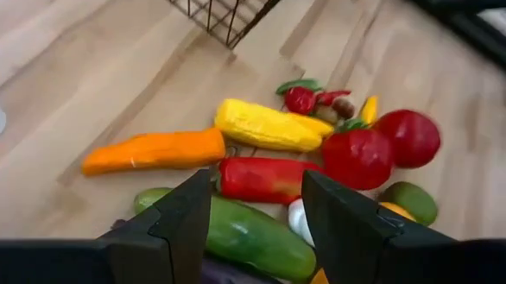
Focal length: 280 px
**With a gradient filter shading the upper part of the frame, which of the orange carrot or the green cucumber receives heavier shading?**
the orange carrot

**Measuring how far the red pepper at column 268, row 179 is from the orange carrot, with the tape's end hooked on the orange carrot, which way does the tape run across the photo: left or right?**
right

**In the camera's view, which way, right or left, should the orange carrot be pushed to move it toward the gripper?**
right

